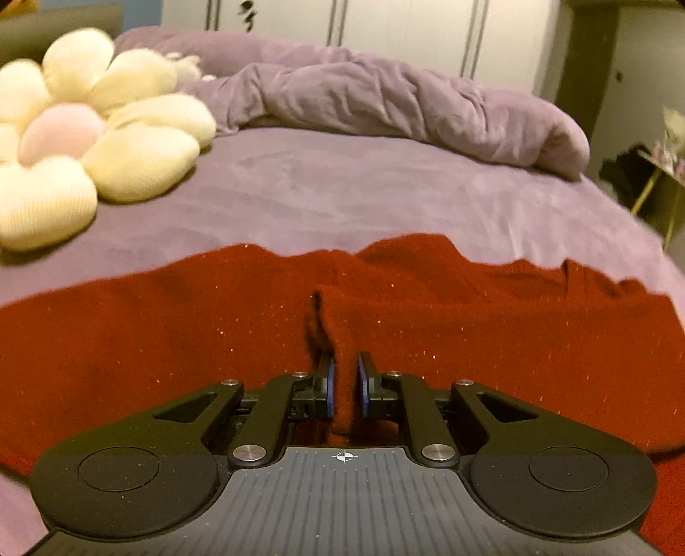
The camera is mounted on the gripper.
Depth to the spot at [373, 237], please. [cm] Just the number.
31.3
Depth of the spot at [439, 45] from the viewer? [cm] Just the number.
140.8
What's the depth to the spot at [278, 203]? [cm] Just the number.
35.3
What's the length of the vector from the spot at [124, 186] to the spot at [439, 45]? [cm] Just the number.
185.7
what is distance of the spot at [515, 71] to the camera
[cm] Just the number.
140.3
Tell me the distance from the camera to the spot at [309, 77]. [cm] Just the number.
58.5
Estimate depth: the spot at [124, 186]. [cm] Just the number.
31.3
